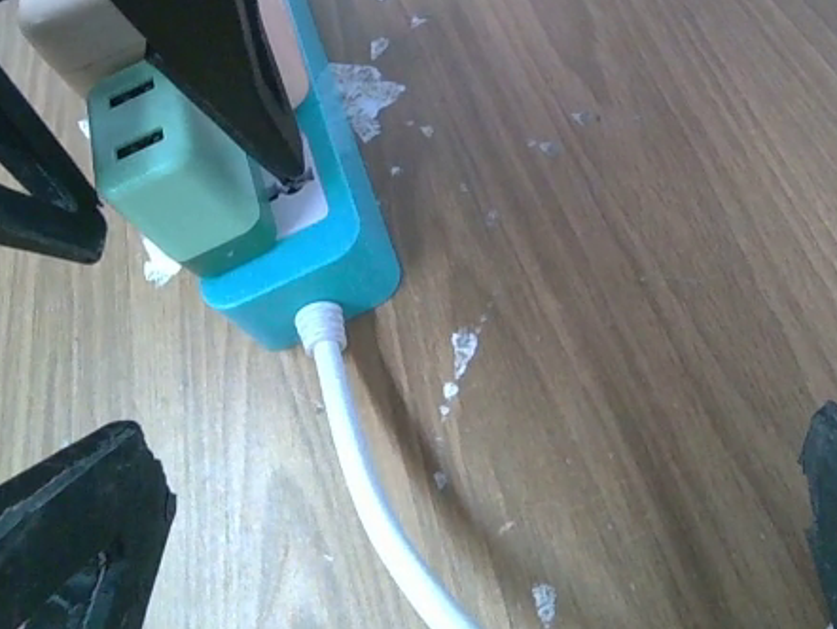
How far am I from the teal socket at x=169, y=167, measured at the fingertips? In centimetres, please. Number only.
11

